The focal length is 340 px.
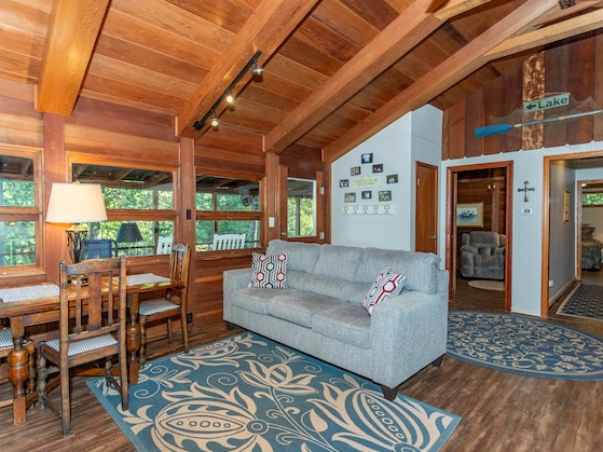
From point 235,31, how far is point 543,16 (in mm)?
2941

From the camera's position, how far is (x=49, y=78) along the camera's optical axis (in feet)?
8.69

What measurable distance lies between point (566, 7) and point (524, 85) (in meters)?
1.43

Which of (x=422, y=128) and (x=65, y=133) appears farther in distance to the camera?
(x=422, y=128)

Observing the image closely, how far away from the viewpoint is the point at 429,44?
12.1 feet

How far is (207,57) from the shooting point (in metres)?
3.12

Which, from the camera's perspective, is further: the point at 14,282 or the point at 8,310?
the point at 14,282

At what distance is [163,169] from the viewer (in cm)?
379

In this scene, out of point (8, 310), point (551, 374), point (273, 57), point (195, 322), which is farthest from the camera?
point (195, 322)

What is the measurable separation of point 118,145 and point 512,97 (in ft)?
16.5

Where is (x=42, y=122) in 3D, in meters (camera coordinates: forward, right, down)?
(2.98, -2.27, -0.91)

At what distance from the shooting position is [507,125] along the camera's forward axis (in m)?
4.79

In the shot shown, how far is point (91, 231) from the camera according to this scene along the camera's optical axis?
3340 millimetres

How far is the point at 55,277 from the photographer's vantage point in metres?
3.03

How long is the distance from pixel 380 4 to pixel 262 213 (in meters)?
2.78

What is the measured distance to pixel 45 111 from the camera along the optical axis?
2.97 meters

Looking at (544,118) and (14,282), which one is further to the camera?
(544,118)

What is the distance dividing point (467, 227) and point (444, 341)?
644 centimetres

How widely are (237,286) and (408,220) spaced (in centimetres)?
246

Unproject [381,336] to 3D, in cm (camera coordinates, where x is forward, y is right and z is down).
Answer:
(246, 57, 78)

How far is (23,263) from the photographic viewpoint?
2.95m

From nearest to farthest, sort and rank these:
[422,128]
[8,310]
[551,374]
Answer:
[8,310], [551,374], [422,128]

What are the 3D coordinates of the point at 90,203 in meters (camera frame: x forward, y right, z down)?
(2.68, -1.66, -0.18)
